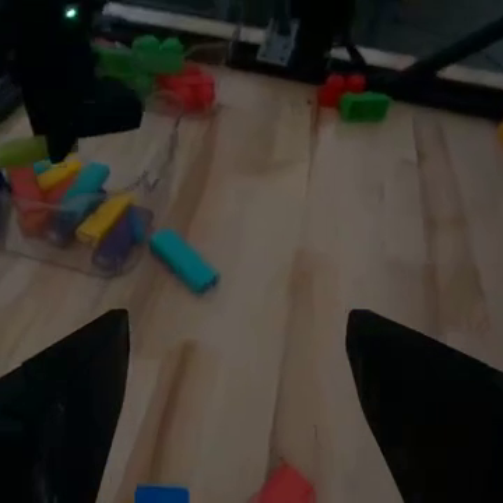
Relative to the yellow block at x=99, y=221, is steering to the right a move away from or toward it?
[A] away from
[B] toward
=> [A]
If the gripper slid straight sideways into the blue block at x=171, y=249, which side of the blue block at x=171, y=249, as the camera sees it, would take the hit, right or left?
[A] right
[B] left
=> [A]
